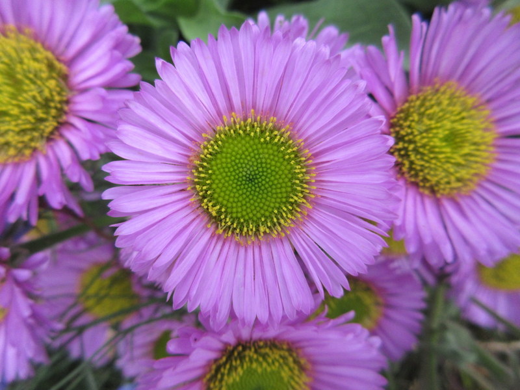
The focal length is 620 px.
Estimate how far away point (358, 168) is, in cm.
8.2
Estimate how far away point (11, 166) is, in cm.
9.2
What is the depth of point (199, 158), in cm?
8.7
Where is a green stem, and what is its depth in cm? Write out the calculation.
Position in the image: (64, 234)
Edge pixels: (13, 251), (123, 219)
Apparent size = √((123 − 13)² + (251 − 219)²) = 115 px
Physical size ≈ 1.8 cm
Distance from the camera = focal length × physical size / apparent size = 620 × 1.8 / 115 = 9.7 cm
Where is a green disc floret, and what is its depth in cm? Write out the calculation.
Position in the image: (253, 177)
Edge pixels: (220, 127), (285, 232)
Apparent size = √((285 − 220)² + (232 − 127)²) = 123 px
Physical size ≈ 1.8 cm
Distance from the camera = focal length × physical size / apparent size = 620 × 1.8 / 123 = 9.1 cm
